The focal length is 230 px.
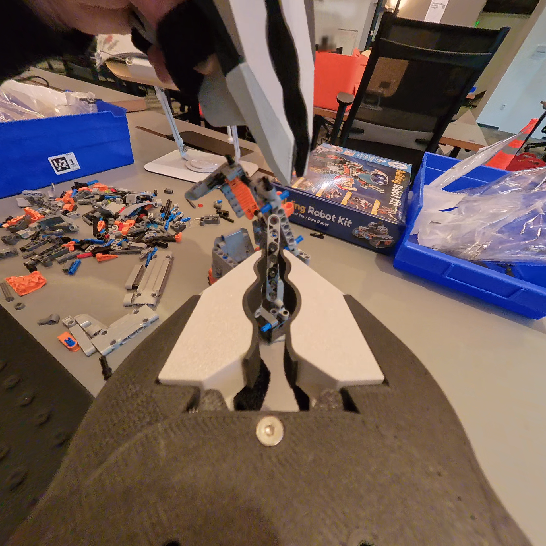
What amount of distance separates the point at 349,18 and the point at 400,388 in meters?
7.130

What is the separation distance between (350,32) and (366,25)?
43.4 centimetres

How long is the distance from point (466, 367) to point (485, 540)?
10.86 inches

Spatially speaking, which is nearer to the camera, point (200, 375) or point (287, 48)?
point (200, 375)

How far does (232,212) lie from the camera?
42.1cm

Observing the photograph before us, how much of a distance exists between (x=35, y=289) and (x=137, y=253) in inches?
4.31

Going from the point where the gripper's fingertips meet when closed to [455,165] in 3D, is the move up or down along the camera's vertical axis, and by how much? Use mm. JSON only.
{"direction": "up", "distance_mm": 177}

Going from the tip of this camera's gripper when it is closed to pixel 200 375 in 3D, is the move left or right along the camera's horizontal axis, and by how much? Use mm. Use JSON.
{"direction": "left", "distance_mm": 21}

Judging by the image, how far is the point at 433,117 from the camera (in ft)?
3.526

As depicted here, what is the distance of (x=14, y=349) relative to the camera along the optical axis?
7.60 inches

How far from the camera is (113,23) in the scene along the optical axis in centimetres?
14.9

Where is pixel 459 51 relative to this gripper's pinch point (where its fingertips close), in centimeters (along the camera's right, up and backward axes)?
(70.4, 82.2, -71.3)

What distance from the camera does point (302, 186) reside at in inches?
15.13

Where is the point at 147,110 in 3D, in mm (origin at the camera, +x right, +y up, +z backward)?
(-473, 611, -861)

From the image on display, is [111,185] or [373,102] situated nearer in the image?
[111,185]

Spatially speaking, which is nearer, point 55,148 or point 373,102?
point 55,148

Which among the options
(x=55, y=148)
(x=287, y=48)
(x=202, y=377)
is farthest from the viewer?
(x=55, y=148)

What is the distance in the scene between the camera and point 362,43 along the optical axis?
15.779ft

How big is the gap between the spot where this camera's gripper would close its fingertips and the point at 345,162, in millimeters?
438

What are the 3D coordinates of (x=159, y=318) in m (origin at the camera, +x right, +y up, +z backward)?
(-0.123, -0.050, -0.248)

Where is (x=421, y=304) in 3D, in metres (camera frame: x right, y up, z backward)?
(0.195, -0.042, -0.302)

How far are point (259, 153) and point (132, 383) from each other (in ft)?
2.315

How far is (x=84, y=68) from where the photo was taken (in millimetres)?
1978

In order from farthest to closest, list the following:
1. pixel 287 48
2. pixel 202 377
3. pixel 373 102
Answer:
1. pixel 373 102
2. pixel 287 48
3. pixel 202 377

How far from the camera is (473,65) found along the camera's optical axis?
0.875m

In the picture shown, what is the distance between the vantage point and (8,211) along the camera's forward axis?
1.151 ft
